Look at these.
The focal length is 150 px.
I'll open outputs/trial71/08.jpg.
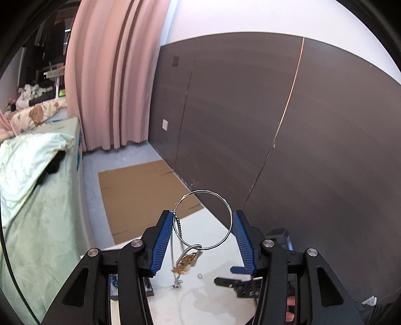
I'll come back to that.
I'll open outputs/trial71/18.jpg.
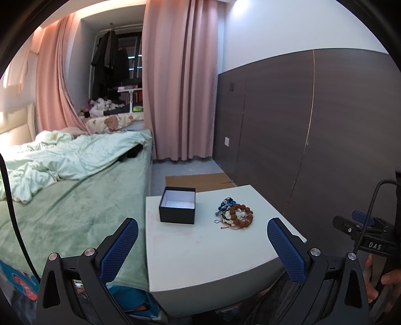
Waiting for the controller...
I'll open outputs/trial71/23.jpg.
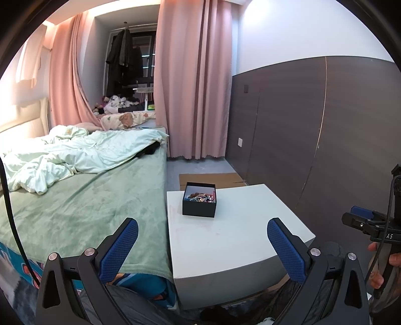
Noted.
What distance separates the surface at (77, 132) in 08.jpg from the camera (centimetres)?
The surface at (77, 132) in 08.jpg sits about 90.4 cm away.
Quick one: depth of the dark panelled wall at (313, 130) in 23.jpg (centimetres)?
Around 69.4 cm.
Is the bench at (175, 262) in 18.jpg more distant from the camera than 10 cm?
Yes
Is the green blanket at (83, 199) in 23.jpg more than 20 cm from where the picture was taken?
Yes
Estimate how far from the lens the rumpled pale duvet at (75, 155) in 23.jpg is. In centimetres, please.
66.1 cm.
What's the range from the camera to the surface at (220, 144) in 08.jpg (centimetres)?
That's 89.2 cm.
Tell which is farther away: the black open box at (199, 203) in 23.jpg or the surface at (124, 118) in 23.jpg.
The surface at (124, 118) in 23.jpg is further away.
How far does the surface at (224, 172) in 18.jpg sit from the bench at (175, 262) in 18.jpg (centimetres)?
roughly 153.1 cm
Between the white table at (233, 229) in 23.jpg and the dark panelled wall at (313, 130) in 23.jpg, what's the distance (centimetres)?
73.9 cm
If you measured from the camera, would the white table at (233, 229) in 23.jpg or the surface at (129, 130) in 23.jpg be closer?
The white table at (233, 229) in 23.jpg is nearer.
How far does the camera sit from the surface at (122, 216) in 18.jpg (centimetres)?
Close to 43.4 cm.
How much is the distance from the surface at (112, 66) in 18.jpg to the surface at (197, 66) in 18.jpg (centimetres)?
About 128.2 cm, straight-line.
